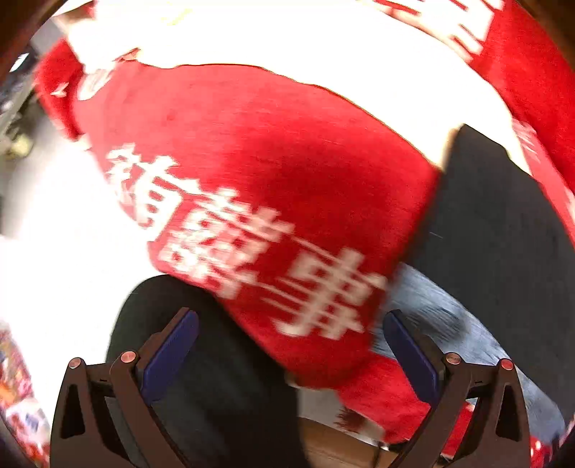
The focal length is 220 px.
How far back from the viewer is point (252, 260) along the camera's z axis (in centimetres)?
12.1

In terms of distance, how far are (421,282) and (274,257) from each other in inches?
3.28

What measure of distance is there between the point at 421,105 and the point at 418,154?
0.187 ft

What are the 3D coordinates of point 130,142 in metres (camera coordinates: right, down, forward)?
(-0.144, -0.092, 0.147)

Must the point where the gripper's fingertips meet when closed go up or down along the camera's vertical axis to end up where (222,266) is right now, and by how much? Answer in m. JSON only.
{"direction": "up", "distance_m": 0.022}

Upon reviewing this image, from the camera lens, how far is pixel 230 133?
13.2 centimetres

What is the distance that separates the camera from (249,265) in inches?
4.75

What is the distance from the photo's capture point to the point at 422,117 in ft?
0.420

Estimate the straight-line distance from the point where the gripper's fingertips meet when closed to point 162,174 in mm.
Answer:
126

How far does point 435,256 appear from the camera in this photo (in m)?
0.104

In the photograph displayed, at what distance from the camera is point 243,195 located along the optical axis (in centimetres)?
12.8

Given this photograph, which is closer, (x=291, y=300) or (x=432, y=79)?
(x=291, y=300)

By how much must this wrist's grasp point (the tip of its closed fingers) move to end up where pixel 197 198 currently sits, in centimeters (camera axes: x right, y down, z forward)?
(-5.9, -6.4, 0.1)

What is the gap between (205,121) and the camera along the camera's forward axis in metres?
0.135

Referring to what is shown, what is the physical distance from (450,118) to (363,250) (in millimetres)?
151

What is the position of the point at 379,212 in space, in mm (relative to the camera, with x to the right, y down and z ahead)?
(52, -18, 121)

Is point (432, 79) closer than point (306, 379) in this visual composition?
No

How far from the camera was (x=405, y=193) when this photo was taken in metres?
0.120

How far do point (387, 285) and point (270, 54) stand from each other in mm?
196

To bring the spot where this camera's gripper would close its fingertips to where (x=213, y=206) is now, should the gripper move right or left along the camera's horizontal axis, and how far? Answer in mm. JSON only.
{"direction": "left", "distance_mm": 46}

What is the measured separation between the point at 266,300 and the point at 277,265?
0.020 metres

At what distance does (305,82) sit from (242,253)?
0.421 feet

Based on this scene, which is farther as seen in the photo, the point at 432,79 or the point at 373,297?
the point at 432,79

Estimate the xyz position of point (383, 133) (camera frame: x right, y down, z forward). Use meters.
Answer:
(0.063, -0.074, 0.126)

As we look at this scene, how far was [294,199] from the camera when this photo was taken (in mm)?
126
